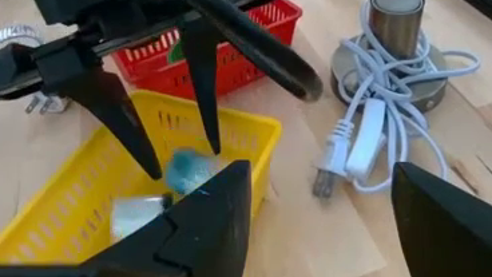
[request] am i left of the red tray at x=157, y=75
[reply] no
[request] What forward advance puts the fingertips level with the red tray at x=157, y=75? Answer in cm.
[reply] 21.1cm
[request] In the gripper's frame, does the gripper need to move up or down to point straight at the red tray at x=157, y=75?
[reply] down
